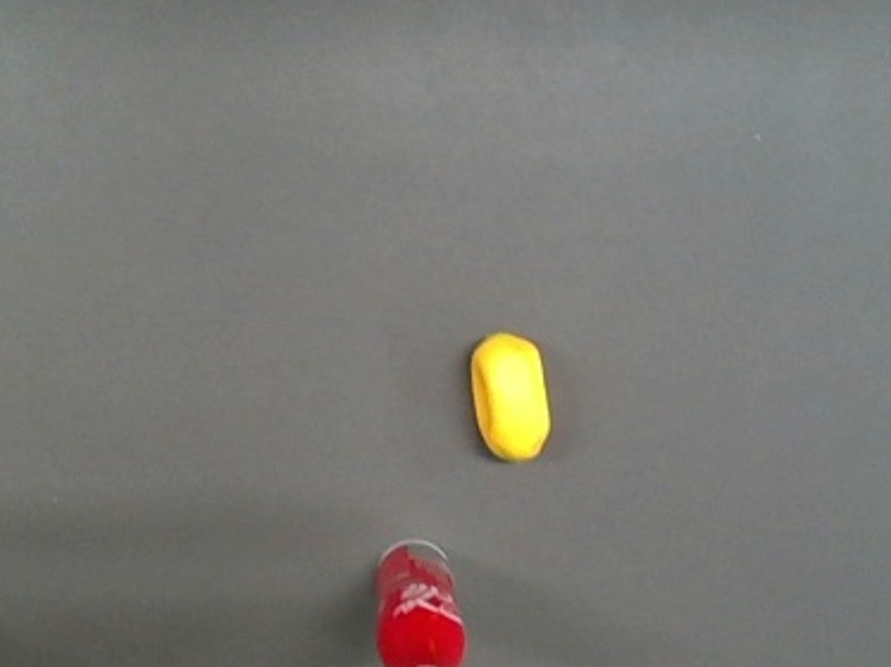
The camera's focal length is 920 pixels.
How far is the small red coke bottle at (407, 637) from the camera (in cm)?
52.4
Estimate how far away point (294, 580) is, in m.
0.645
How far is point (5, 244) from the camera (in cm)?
59.1
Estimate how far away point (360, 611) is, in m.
0.651
